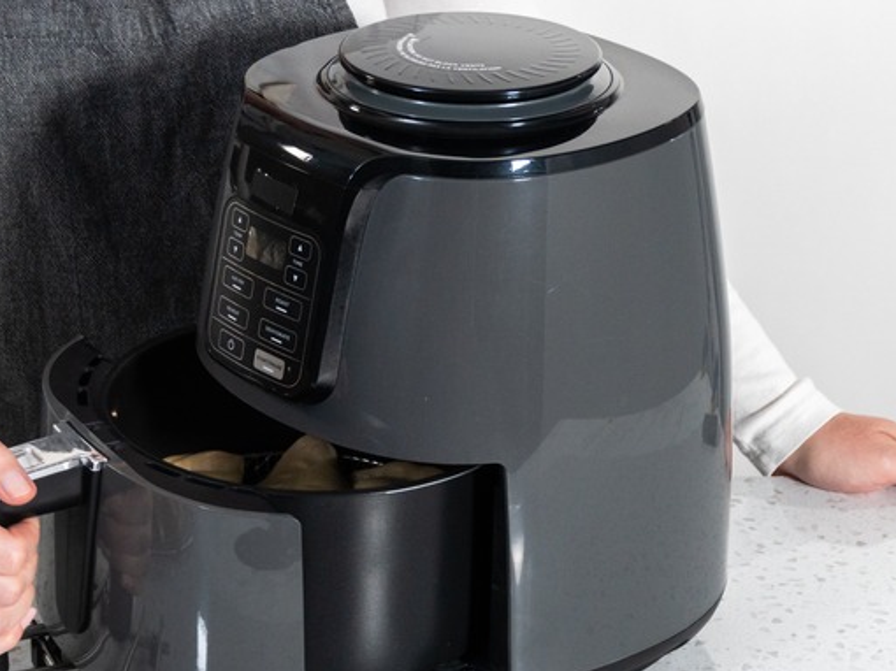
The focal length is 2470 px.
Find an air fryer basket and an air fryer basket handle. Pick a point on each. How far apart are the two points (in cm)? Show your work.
Air fryer basket: pixel (345, 534), depth ≈ 124.0 cm
Air fryer basket handle: pixel (57, 492), depth ≈ 126.1 cm
Offset in the image plane ≈ 14.8 cm
Depth offset = 126.1 − 124.0 = 2.1 cm
Total distance = √(offset in the image plane² + depth offset²) = √(14.8² + 2.1²) = 14.9 cm
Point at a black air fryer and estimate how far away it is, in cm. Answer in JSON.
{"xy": [420, 346], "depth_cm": 122.4}
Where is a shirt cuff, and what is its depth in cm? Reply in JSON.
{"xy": [782, 425], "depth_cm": 162.9}
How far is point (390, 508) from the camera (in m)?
1.240
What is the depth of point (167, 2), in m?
1.641
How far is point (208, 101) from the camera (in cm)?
167.8
